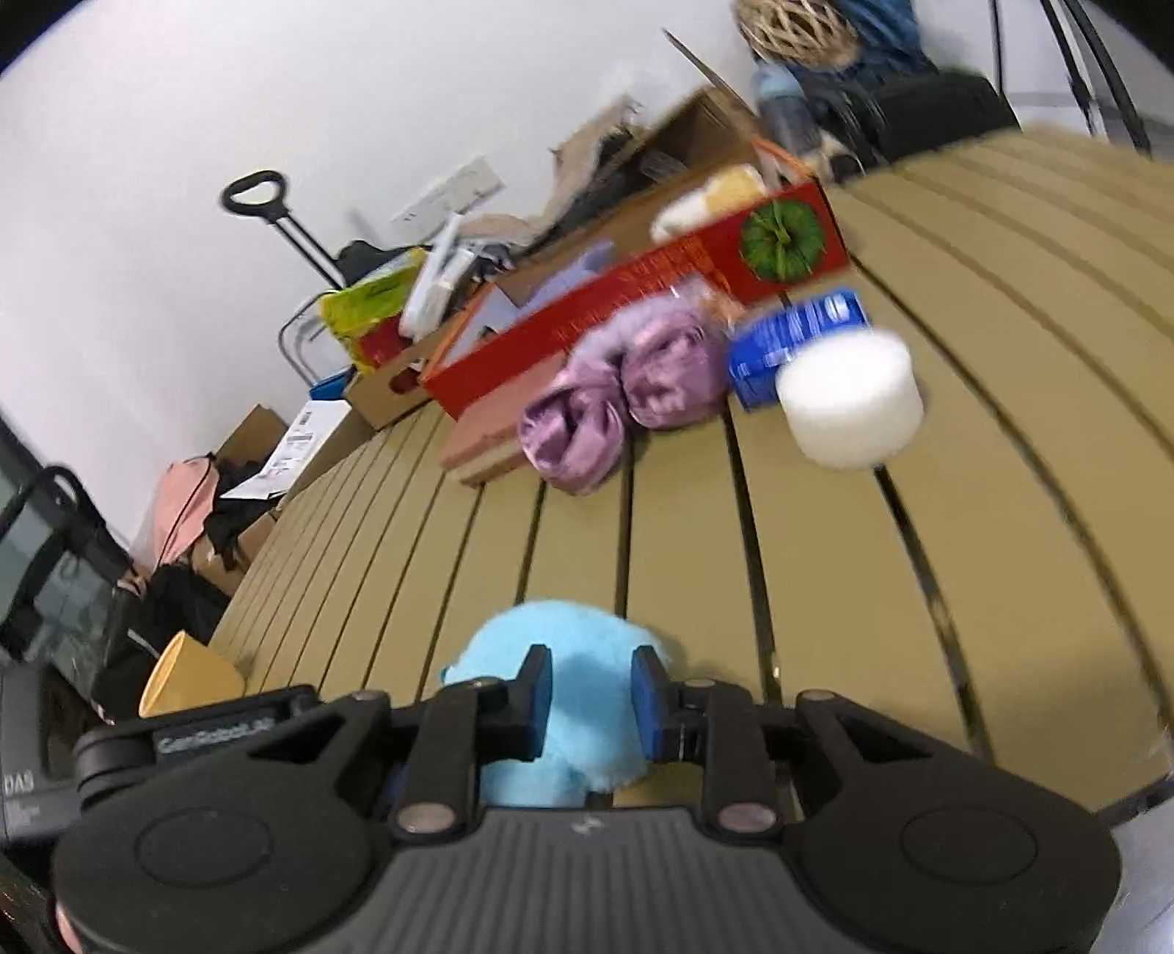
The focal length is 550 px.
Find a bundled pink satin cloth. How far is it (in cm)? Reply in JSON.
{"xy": [650, 369], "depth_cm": 28.2}
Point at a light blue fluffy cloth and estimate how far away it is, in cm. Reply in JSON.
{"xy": [593, 743], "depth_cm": 13.9}
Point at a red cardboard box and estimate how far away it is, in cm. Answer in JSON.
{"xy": [772, 246], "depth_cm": 29.9}
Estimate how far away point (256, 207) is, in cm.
74.3
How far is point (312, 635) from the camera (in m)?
0.399
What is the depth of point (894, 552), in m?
0.168
